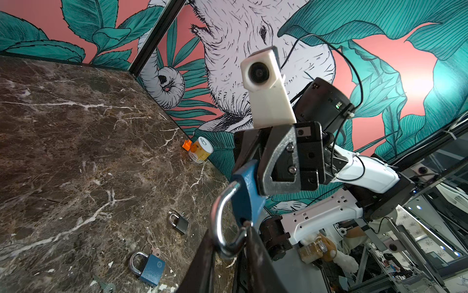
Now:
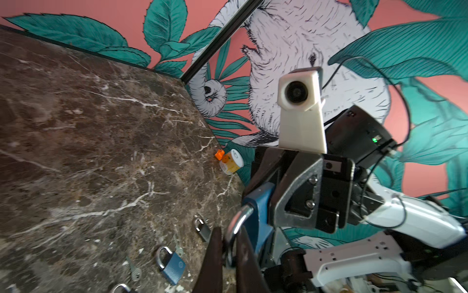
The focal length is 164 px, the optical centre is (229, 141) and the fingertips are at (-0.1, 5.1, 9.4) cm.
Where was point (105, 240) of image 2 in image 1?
[62, 267]
